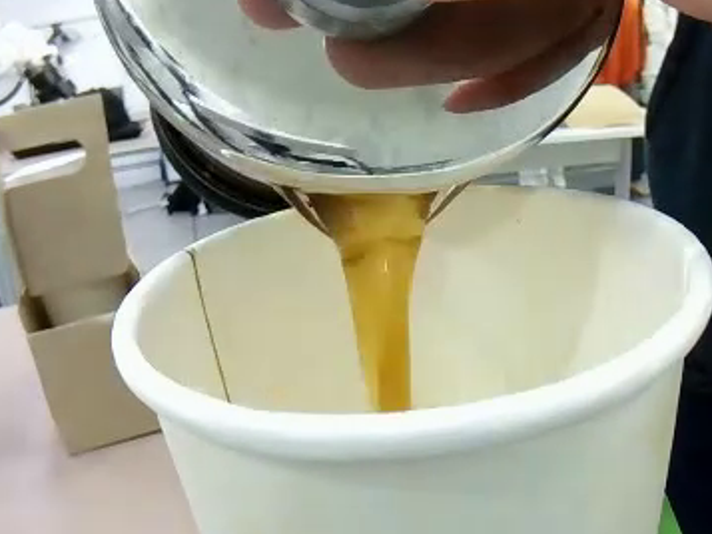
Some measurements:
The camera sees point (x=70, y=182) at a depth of 501 mm.
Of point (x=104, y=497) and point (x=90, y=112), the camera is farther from point (x=90, y=112).
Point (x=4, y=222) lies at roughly 463 mm from the camera.
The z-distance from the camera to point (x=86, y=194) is 510 mm.
